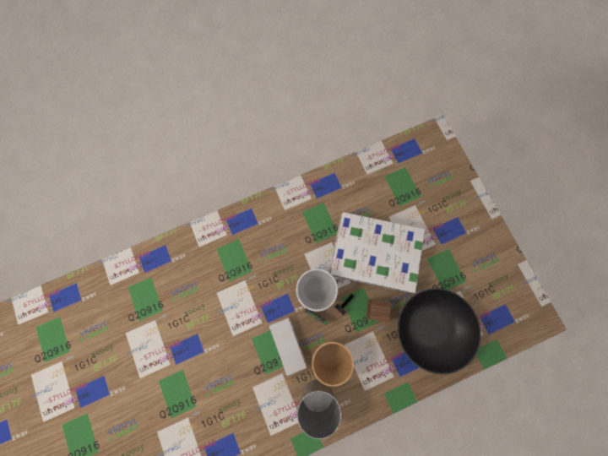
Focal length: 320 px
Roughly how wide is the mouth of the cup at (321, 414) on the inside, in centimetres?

About 8.2 centimeters.

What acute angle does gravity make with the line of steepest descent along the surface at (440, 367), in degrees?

About 33 degrees.

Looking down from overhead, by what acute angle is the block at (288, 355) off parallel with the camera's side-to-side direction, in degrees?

About 69 degrees.

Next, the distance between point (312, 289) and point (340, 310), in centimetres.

About 8.3 centimeters.

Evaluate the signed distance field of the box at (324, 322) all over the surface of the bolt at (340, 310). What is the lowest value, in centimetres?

About 3.5 centimeters.

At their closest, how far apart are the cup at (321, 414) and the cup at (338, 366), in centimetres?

About 0.9 centimeters.

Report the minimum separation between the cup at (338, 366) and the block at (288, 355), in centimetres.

About 2.3 centimeters.

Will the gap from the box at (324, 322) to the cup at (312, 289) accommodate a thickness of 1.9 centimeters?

No.

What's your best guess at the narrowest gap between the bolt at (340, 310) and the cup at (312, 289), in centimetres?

About 2.5 centimeters.

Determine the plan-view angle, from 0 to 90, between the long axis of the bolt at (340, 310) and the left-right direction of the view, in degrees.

About 47 degrees.

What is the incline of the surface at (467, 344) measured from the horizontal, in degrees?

About 51 degrees.

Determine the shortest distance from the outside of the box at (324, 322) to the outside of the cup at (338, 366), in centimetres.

About 3.5 centimeters.

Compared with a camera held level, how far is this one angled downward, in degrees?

About 79 degrees.

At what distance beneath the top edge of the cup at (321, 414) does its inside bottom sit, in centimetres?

About 10.9 centimeters.

